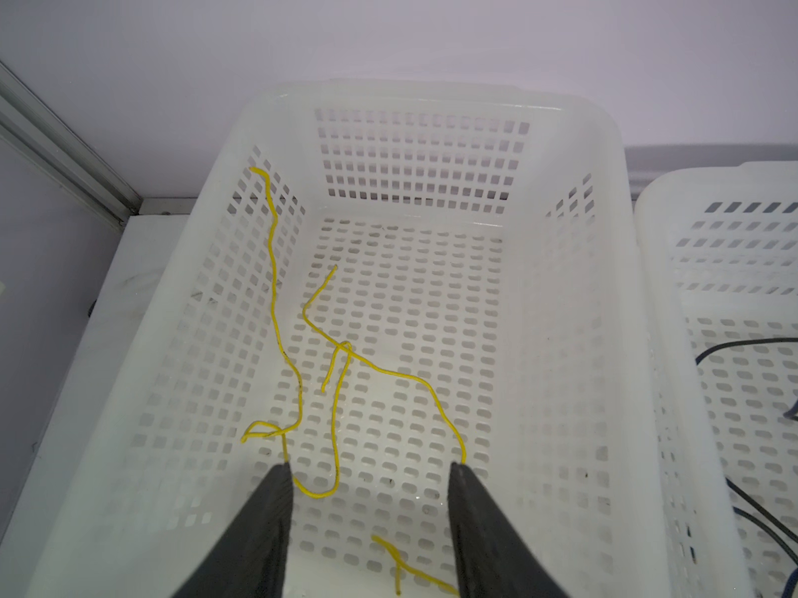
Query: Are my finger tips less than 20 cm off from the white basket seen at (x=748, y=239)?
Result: no
